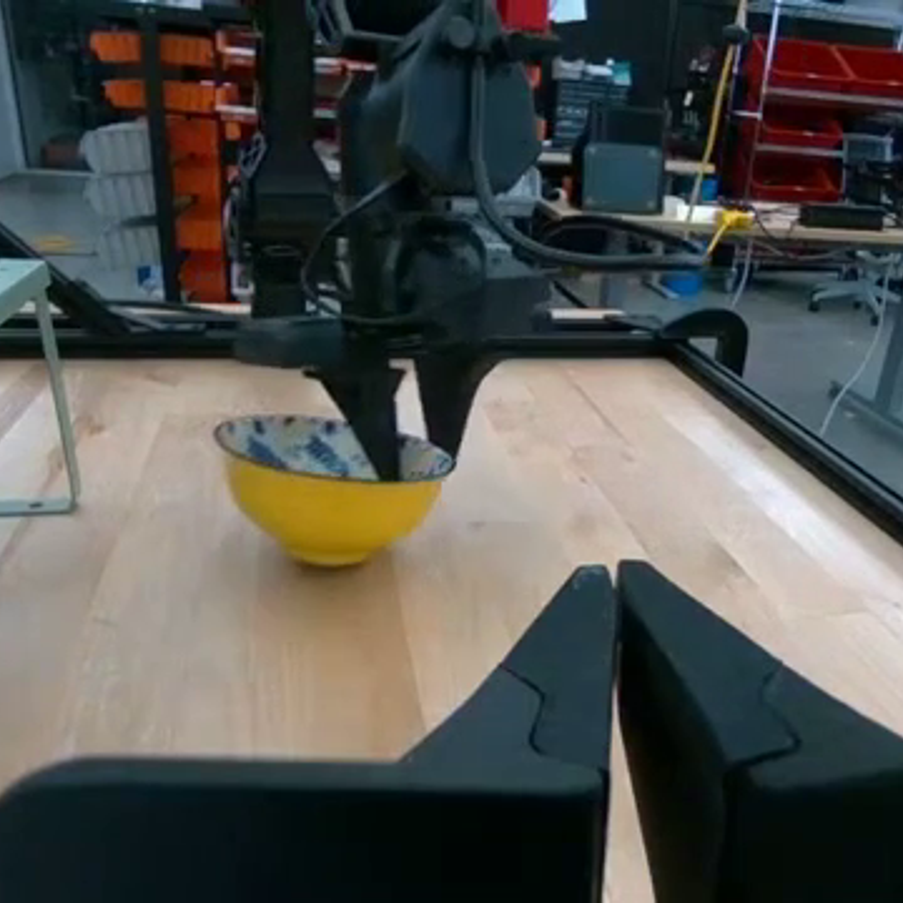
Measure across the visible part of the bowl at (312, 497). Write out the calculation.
True size: about 9.7 cm
Opposite edges: (227, 470), (426, 515)
Size in the image = sqrt((426 - 227)^2 + (515 - 470)^2) = 204 px
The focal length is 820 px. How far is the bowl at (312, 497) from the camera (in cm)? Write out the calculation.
Depth = focal length * true size / size in the image = 820 * 9.7 / 204 = 39.0 cm
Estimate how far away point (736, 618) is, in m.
0.405
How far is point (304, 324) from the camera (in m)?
0.379
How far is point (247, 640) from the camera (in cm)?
36.3
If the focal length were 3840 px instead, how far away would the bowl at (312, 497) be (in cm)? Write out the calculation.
Depth = focal length * true size / size in the image = 3840 * 9.7 / 204 = 182.6 cm
